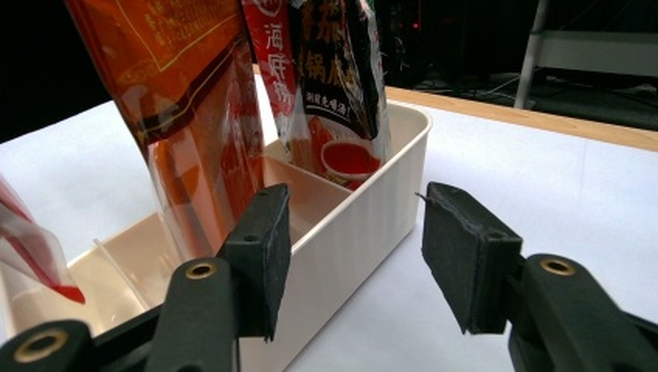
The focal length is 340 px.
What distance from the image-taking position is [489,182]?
11.71 inches

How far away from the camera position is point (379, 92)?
0.17 m

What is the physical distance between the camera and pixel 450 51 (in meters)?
1.70

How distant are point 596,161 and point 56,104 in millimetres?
1423

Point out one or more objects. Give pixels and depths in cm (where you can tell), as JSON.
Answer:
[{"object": "box wall", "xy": [365, 203], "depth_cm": 17.8}, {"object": "dark packet", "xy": [342, 64], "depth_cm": 18.1}, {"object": "orange packet", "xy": [193, 101]}]

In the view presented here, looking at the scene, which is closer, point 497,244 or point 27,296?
point 497,244

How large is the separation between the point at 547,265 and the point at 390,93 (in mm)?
456

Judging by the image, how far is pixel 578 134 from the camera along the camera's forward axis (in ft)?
1.18

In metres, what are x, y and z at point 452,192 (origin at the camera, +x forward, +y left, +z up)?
(0.091, -0.033, -0.002)

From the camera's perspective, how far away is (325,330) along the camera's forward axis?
207mm

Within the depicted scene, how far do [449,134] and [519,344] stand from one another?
0.33 metres

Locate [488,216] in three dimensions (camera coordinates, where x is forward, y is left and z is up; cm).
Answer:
(7.7, -3.7, -0.7)

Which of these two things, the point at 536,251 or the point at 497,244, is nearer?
the point at 497,244

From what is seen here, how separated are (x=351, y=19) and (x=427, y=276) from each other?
6.62 inches

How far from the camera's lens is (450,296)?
8.4 cm

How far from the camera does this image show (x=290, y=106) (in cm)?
25.2

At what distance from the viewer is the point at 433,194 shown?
0.09 meters

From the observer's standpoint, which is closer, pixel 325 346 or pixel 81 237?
pixel 325 346
